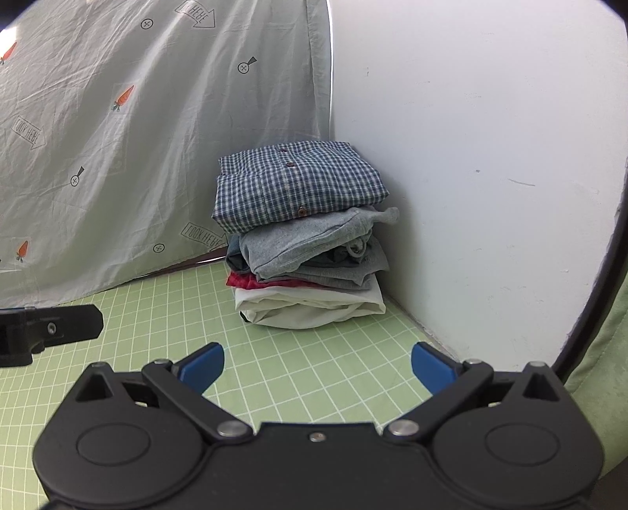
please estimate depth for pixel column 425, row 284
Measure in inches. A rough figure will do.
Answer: The camera is 18 in from pixel column 425, row 284.
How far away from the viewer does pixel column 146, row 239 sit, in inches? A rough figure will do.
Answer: Estimated at 24 in.
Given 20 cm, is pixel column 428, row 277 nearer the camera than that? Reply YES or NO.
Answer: NO.
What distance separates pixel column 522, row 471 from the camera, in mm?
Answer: Pixel column 522, row 471 sits about 35 mm away.
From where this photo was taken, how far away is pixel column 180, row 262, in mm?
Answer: I'd estimate 701 mm.
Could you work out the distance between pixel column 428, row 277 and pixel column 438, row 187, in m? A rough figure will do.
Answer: About 0.15 m, straight-line.
